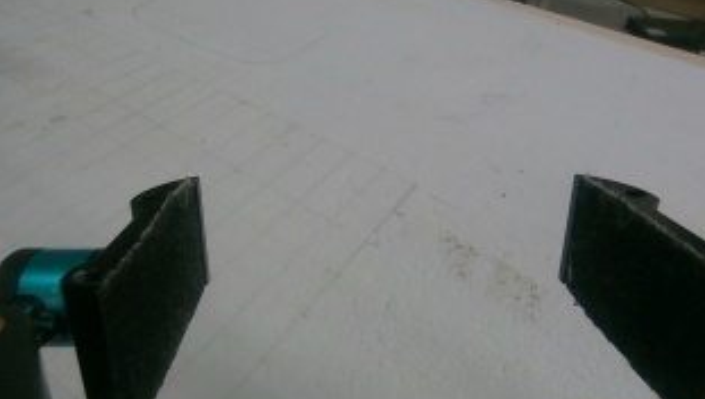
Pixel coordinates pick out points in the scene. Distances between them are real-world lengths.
The straight-line distance between the spot at pixel <658, 14> and the spot at pixel <697, 66> is 86.1 in.
For the spot at pixel <697, 66> versus the spot at pixel <660, 35>, closer to the camera is the spot at pixel <697, 66>.
The camera sees the spot at pixel <486, 354> at a depth of 7.3 in.
Measured from the camera, the farther of the spot at pixel <556, 375> and the spot at pixel <658, 14> is the spot at pixel <658, 14>.
The depth of the spot at pixel <547, 82> is 13.4 in.
Measured point to point, the spot at pixel <660, 35> and the spot at pixel <128, 157> are 86.4 in apart.
From the lens, the spot at pixel <128, 157> is about 9.7 in away.
